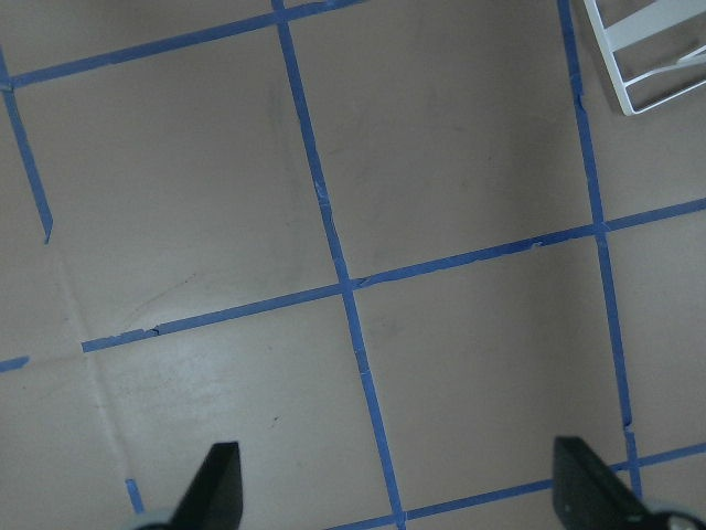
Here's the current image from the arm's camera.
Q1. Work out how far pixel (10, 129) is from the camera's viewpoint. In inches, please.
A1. 17.3 inches.

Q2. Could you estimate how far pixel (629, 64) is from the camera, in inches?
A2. 17.5 inches.

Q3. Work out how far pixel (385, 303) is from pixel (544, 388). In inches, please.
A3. 6.9 inches.

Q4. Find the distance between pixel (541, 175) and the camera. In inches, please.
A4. 18.1 inches.

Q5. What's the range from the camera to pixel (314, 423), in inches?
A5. 19.3 inches.

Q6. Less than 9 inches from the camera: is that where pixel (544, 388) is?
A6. No.

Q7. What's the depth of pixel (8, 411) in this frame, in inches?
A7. 18.9 inches.

